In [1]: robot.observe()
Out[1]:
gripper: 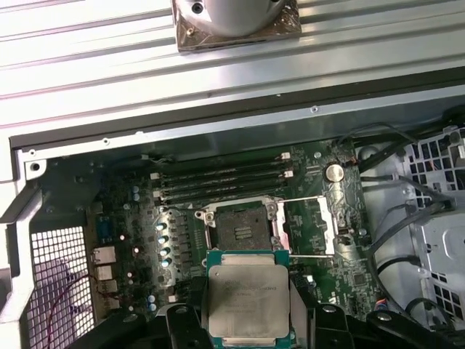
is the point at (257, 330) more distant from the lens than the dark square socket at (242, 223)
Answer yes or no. no
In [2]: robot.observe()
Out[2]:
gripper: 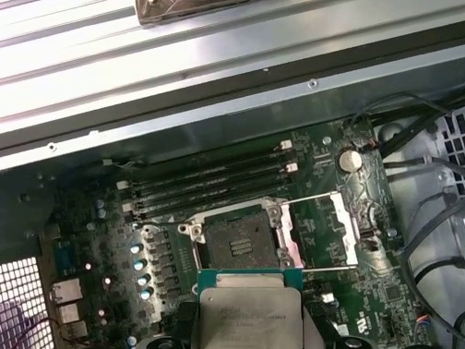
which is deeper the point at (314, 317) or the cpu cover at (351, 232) The cpu cover at (351, 232).
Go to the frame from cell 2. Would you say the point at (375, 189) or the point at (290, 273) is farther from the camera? The more distant is the point at (375, 189).
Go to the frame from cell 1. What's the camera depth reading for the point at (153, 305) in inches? Somewhere near 12.4 in.
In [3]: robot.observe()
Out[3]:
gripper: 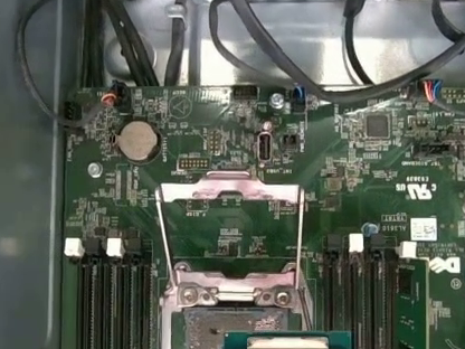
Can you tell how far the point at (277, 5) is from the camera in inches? It's roughly 10.1 in from the lens.
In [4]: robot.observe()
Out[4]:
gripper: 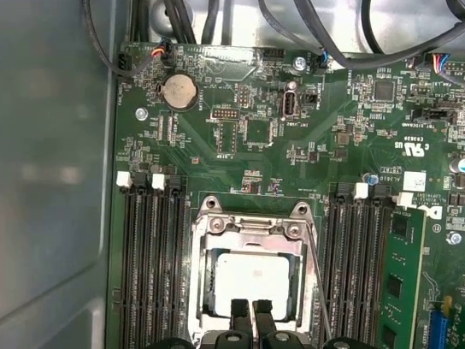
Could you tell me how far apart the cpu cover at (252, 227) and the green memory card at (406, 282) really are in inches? 3.5 in
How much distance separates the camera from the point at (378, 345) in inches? Around 7.7 in.
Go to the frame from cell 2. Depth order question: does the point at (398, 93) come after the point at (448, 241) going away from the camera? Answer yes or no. no
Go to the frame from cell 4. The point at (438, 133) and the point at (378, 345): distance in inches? Best guess: 5.2 in.
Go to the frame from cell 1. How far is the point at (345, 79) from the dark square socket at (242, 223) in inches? The distance is about 8.6 in.
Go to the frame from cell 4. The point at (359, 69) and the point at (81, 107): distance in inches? approx 6.2 in
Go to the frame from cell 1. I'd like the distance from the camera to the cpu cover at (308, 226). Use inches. 12.9 in, roughly.
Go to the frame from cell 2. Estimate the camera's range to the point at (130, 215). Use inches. Around 12.4 in.
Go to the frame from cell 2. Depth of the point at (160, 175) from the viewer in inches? About 13.1 in from the camera.
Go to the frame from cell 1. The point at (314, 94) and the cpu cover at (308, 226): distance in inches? 7.1 in
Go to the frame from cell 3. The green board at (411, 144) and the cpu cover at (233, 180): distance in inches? The distance is about 3.7 in.
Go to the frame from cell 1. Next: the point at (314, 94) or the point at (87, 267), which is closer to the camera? The point at (314, 94), by the look of it.
